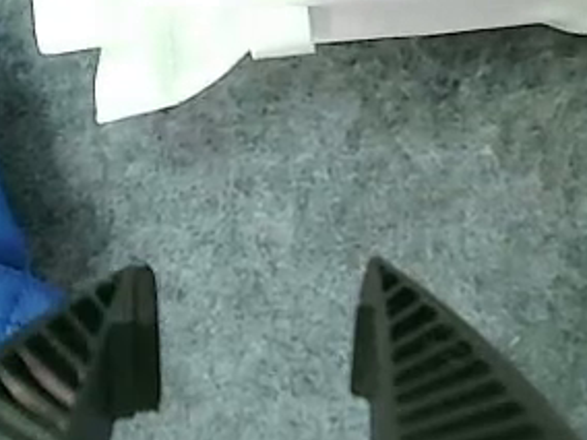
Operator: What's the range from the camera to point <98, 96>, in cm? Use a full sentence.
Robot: In camera coordinates, point <98, 96> has a depth of 21.4 cm.
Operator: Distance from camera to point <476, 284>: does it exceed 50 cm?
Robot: No
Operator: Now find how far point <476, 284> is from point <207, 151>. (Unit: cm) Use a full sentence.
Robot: The straight-line distance between point <207, 151> and point <476, 284> is 6.8 cm.
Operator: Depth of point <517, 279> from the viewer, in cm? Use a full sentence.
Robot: In this image, the depth of point <517, 279> is roughly 21.6 cm.
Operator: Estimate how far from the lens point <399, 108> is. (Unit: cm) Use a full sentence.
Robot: From the lens, point <399, 108> is about 21.0 cm away.
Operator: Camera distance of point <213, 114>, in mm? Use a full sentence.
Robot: Measured from the camera, point <213, 114> is 213 mm away.
